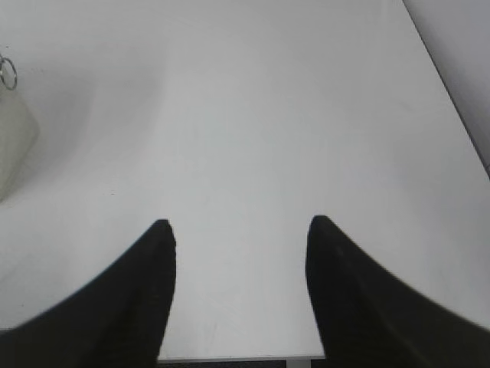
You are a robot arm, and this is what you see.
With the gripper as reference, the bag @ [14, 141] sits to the left.
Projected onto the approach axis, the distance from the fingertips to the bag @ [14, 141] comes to 251 mm.
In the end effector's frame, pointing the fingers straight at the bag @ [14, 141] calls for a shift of 217 mm to the left and 53 mm down.
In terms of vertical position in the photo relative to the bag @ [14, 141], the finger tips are further down.
